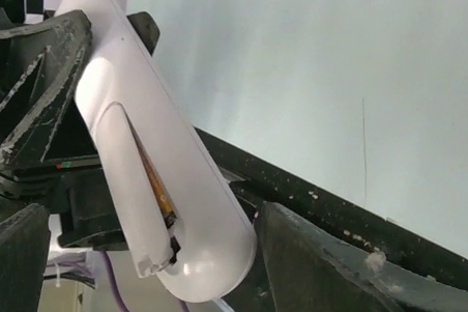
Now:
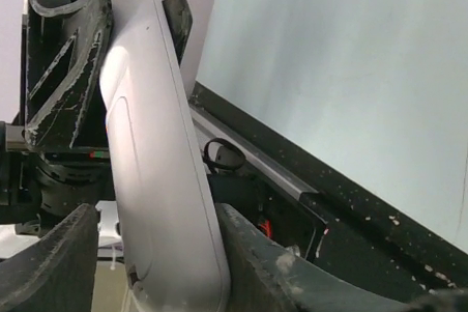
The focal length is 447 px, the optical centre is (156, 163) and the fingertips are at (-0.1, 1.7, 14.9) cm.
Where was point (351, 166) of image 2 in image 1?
[270, 151]
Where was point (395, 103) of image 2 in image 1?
[301, 90]
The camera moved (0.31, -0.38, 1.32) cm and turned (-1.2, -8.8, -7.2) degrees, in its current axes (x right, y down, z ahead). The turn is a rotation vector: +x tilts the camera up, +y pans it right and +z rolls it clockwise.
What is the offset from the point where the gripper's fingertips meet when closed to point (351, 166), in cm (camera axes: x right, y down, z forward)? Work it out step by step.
In image 1: (270, 151)
Lens distortion: small
Corrected for the turn = (270, 151) rotated by (1.2, 8.8, 7.2) degrees = (348, 160)
Shift in y = 160 - 166 = -6 px, too small to triangulate
Depth: about 35.5 cm
Right of the camera = (x - centre x) * depth / focal length = (351 - 156) * 35.5 / 447 = 15.5 cm
Down from the camera = (y - centre y) * depth / focal length = (166 - 163) * 35.5 / 447 = 0.2 cm
Offset = (right, down, depth) - fingertips = (15.5, 0.2, 35.5) - (-0.1, 1.7, 14.9) = (15.6, -1.5, 20.6) cm
Between the fingers? no
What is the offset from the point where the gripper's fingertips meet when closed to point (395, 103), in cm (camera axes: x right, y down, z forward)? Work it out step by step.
In image 1: (301, 90)
Lens distortion: small
Corrected for the turn = (301, 90) rotated by (1.2, 8.8, 7.2) degrees = (391, 100)
Shift in x = 391 - 395 = -4 px, too small to triangulate
Depth: about 32.0 cm
Right of the camera = (x - centre x) * depth / focal length = (395 - 156) * 32.0 / 447 = 17.1 cm
Down from the camera = (y - centre y) * depth / focal length = (103 - 163) * 32.0 / 447 = -4.3 cm
Offset = (right, down, depth) - fingertips = (17.1, -4.3, 32.0) - (-0.1, 1.7, 14.9) = (17.2, -6.0, 17.1) cm
Between the fingers? no
